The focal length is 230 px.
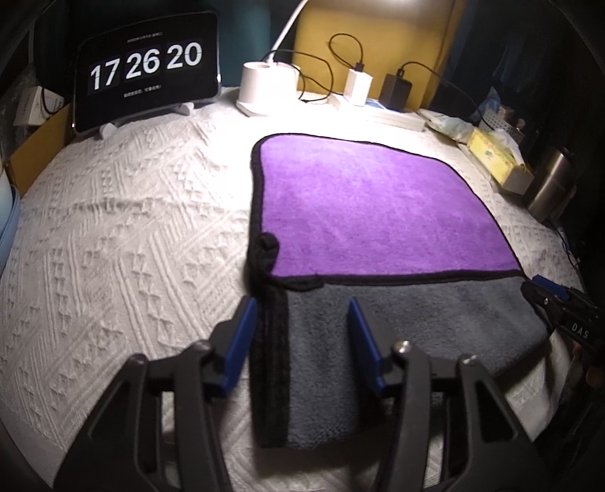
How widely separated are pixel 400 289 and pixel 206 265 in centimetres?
12.7

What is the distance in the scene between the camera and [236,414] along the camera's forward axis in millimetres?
90

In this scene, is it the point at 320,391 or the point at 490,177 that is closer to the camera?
the point at 320,391

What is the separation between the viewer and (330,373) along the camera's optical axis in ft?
0.323

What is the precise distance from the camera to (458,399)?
0.154 feet

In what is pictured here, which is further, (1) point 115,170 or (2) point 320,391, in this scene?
(1) point 115,170

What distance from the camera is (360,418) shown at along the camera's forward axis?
0.270ft

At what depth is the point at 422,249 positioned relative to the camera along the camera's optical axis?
17.3cm

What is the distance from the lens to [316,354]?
0.104 m

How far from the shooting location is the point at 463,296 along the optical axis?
0.465 ft

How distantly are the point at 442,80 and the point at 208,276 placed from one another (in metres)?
0.580

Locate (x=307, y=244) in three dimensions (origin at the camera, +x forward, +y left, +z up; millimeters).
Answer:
(158, -5, 0)

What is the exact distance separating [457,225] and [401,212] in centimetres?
7.1

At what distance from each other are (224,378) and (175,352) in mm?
62

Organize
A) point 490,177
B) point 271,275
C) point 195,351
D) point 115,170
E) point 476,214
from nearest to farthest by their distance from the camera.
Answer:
1. point 195,351
2. point 271,275
3. point 115,170
4. point 476,214
5. point 490,177

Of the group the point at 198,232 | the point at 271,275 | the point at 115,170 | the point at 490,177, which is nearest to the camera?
the point at 271,275

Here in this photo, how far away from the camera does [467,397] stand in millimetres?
43

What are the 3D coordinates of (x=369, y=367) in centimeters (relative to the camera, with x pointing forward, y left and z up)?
(7.4, -2.5, -4.6)

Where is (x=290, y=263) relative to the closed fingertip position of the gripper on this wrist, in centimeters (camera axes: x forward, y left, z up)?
(1.5, 0.6, 2.2)

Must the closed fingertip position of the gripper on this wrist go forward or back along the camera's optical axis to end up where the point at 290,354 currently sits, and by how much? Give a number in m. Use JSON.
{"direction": "back", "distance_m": 0.030}

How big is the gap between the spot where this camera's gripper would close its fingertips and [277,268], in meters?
0.027

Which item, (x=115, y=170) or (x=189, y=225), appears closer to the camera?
(x=189, y=225)

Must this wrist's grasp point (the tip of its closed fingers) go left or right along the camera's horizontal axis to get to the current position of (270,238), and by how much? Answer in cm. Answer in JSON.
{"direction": "left", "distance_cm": 1.9}

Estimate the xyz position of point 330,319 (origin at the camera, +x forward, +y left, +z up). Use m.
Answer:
(0.119, -0.016, -0.040)

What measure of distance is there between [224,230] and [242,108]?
23.5 centimetres

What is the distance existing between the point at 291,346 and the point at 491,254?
226 millimetres

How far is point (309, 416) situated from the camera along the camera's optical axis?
3.15 inches
